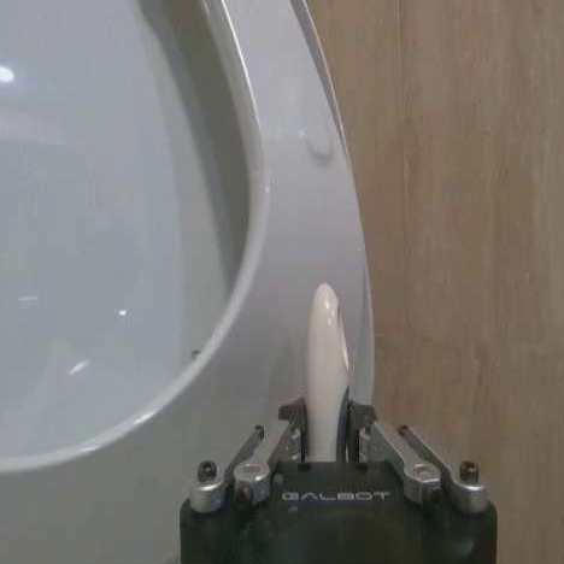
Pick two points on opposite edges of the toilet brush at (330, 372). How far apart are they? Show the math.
Real size ≈ 2.0 cm
Edge pixels: (306, 372), (349, 373)
Size in pixels = √((349 − 306)² + (373 − 372)²) = 43 px
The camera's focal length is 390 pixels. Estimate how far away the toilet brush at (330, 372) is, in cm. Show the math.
Depth = focal length × real size ÷ size in pixels = 390 × 2.0 ÷ 43 = 18.1 cm
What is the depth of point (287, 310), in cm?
21.5
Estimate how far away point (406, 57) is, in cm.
55.6
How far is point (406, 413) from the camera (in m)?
0.536
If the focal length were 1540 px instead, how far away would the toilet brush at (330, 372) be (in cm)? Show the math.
Depth = focal length × real size ÷ size in pixels = 1540 × 2.0 ÷ 43 = 71.6 cm
